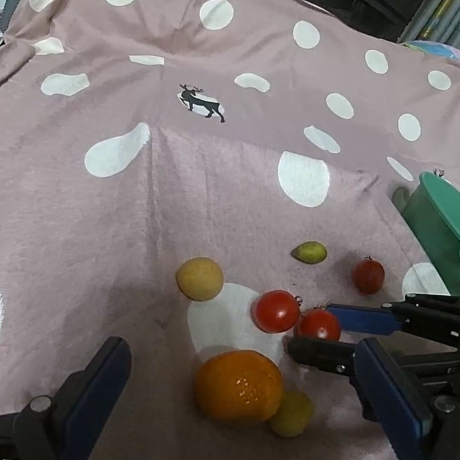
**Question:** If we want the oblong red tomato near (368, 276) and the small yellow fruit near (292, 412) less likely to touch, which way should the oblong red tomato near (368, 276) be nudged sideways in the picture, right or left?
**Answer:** right

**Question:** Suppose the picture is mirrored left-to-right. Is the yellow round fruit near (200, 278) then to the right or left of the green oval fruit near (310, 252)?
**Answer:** right

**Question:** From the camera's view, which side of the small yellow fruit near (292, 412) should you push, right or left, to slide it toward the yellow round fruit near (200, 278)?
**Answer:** right

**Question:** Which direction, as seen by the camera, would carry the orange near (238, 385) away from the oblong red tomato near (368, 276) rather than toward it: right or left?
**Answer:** left

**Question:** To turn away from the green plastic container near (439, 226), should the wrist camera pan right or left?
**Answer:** left

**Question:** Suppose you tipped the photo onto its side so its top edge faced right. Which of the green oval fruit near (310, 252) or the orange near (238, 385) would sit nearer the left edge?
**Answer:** the orange

